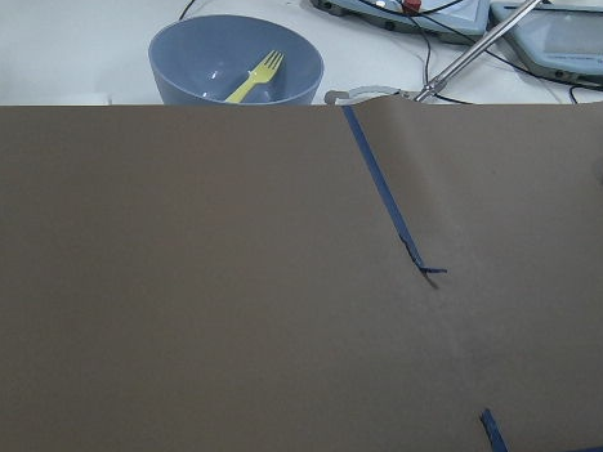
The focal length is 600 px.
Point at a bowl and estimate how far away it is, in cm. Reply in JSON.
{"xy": [205, 54], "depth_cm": 72.6}
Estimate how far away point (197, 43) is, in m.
0.717
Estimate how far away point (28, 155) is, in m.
0.505
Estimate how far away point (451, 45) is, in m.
0.947
